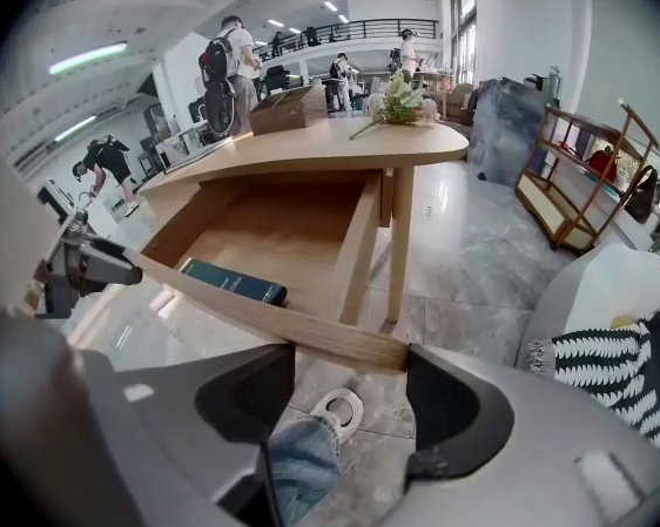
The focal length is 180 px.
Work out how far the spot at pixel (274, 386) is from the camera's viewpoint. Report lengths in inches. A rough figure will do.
3 in
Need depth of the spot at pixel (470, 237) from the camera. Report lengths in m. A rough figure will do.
0.64 m
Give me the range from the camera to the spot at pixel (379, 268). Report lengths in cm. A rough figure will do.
61 cm
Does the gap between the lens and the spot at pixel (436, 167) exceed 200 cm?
nope
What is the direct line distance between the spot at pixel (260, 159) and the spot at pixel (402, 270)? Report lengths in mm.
323 mm
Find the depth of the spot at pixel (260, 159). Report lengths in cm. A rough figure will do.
21 cm
